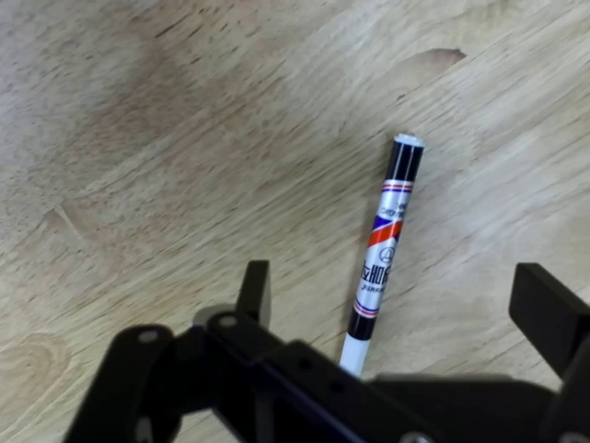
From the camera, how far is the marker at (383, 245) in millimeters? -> ~240mm
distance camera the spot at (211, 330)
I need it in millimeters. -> ~112mm
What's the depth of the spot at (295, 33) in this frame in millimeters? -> ~223mm
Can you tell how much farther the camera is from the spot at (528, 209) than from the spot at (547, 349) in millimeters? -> ~118mm
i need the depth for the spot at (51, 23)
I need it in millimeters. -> ~221mm
